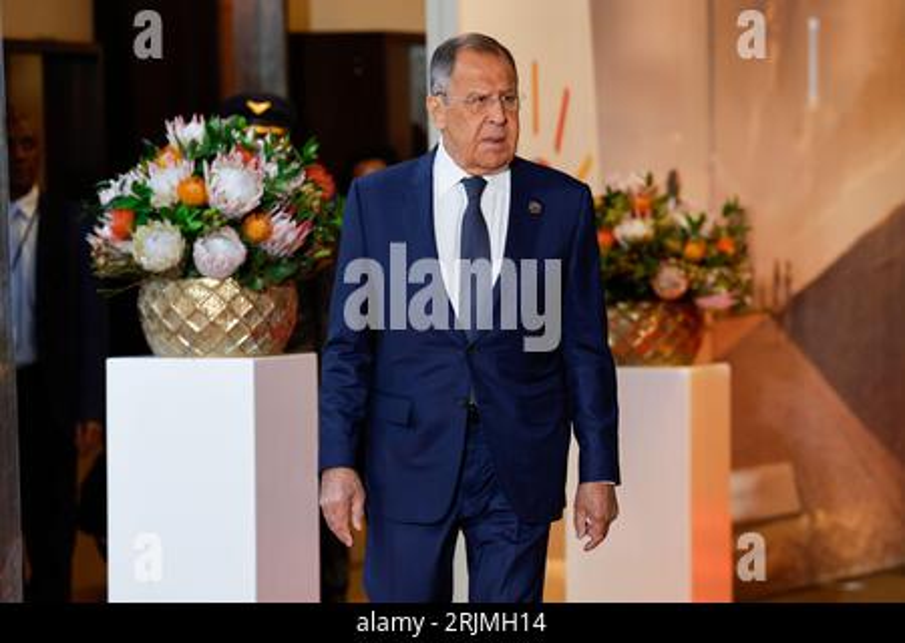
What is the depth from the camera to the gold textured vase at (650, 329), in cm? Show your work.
Opposite edges: (608, 333), (703, 333)
Real size across the view ~ 29.3 cm
Size in pixels = 703 - 608 = 95 px
Focal length ~ 3880 px
Depth = focal length * real size / size in pixels = 3880 * 29.3 / 95 = 1196.7 cm
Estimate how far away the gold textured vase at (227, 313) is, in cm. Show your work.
Opposite edges: (139, 317), (297, 317)
Real size across the view ~ 37.4 cm
Size in pixels = 297 - 139 = 158 px
Depth = focal length * real size / size in pixels = 3880 * 37.4 / 158 = 918.4 cm
